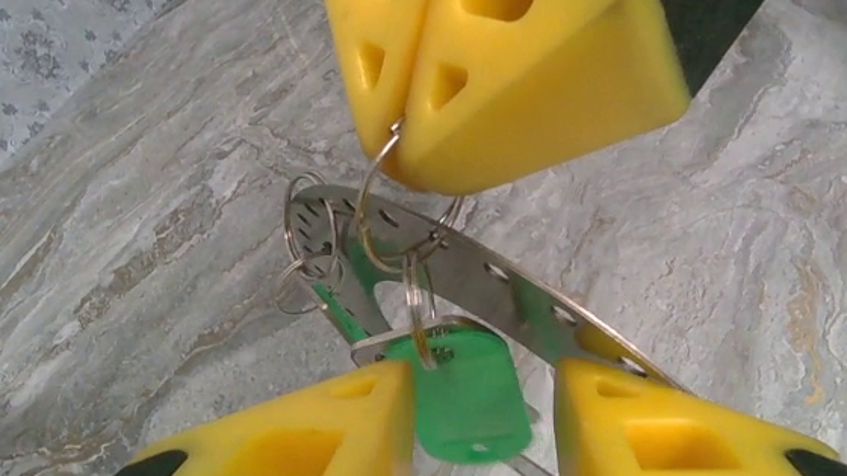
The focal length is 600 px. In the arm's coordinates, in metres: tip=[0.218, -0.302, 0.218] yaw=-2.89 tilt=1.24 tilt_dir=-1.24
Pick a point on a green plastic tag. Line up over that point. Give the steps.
Green plastic tag: at (471, 405)
Spot straight below the gripper: (497, 427)
Error right in the image ≈ -0.004 m
Error up in the image ≈ 0.004 m
Image right, in the arm's axes = (cos(yaw), sin(yaw)) = (cos(-2.89), sin(-2.89)) = (-0.969, -0.249)
Image up, in the arm's axes = (-sin(yaw), cos(yaw)) = (0.249, -0.969)
Move = error right × image right + error up × image up = -0.004 × (-0.969, -0.249) + 0.004 × (0.249, -0.969) = (0.005, -0.003) m
Goal = tip + move = (0.218, -0.302) + (0.005, -0.003) = (0.223, -0.305) m
Length of the move = √(0.005² + (-0.003)²) = 0.006 m
Lined up before the move (within 0.02 m)? 0.006 < 0.02, so yes
